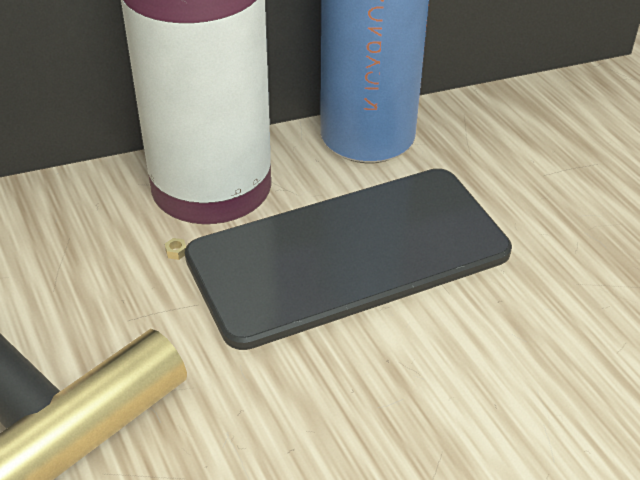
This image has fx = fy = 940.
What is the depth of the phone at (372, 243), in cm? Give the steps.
Real size: about 14.9 cm
Edge pixels: (204, 300), (482, 207)
Size in pixels = sqrt((482 - 204)^2 + (300 - 207)^2) = 293 px
Depth = focal length * real size / size in pixels = 940 * 14.9 / 293 = 47.8 cm
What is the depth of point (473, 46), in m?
0.545
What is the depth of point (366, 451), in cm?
38.0
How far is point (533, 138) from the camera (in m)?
0.528
